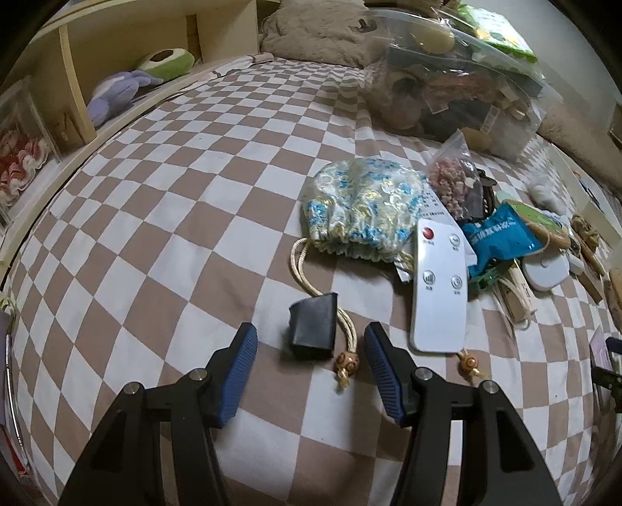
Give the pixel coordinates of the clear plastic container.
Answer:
(462, 85)

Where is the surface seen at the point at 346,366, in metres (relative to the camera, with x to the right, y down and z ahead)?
(0.019, 0.049, 0.110)

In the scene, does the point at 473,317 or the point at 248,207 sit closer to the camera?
the point at 473,317

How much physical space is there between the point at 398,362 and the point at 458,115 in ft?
1.292

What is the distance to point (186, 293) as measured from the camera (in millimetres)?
129

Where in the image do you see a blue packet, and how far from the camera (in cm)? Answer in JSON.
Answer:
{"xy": [501, 235], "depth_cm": 14.0}

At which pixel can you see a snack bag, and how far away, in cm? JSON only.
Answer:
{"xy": [451, 180], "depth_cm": 16.6}

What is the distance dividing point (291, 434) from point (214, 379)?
5.0 centimetres

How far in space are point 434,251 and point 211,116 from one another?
1.126ft

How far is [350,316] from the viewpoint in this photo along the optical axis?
5.22 inches

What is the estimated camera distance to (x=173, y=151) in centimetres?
22.2

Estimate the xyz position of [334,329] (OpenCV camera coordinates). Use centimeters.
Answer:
(1.2, 2.9, 10.7)

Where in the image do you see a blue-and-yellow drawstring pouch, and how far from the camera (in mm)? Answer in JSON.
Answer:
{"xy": [363, 212], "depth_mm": 141}

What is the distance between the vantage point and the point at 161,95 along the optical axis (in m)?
0.332

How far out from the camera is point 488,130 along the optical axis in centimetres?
27.4

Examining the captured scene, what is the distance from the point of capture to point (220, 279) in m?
0.137

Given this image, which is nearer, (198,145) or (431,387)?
(431,387)

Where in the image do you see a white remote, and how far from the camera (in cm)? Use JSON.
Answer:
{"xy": [439, 288], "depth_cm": 12.8}

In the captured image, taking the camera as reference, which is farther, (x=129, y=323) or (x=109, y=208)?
(x=109, y=208)

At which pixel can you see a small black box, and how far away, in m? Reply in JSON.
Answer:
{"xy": [313, 325], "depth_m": 0.105}

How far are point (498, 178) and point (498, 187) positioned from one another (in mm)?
33

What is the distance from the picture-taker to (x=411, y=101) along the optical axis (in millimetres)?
270

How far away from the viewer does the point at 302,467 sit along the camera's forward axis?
8.3cm
